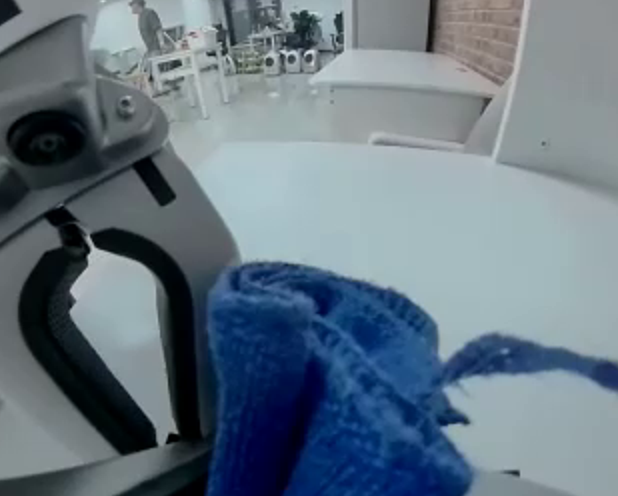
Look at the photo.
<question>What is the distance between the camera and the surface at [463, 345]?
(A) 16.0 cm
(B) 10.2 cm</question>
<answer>A</answer>
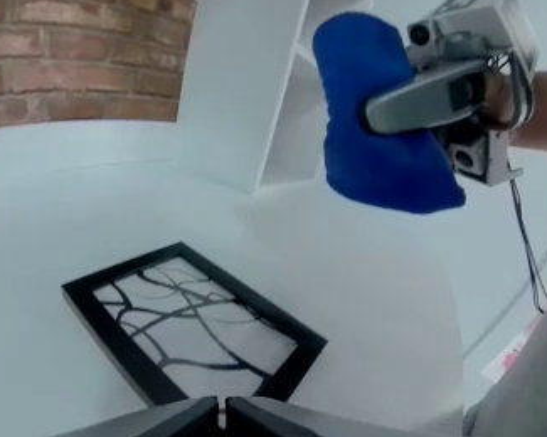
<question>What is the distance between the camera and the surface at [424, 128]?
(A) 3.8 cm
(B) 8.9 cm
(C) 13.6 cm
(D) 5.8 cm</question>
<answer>C</answer>
